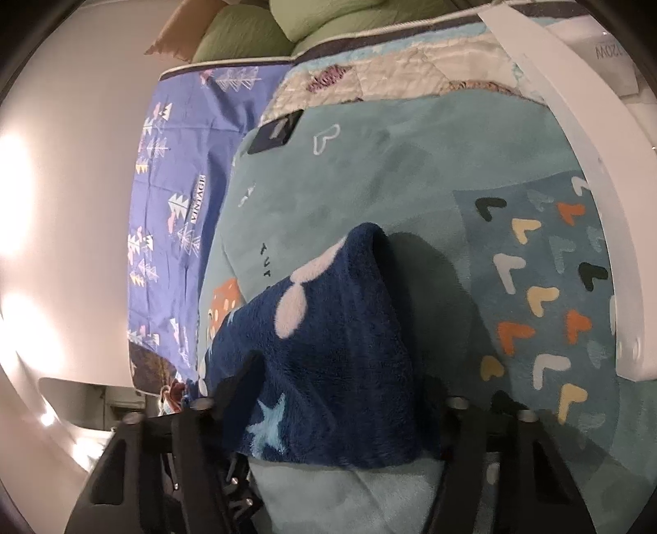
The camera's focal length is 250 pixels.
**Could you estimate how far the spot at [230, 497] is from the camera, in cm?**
18

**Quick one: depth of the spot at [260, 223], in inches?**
14

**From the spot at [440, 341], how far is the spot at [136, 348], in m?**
1.73

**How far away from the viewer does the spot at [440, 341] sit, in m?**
0.13

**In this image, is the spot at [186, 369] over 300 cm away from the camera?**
no

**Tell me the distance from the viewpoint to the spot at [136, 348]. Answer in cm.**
124

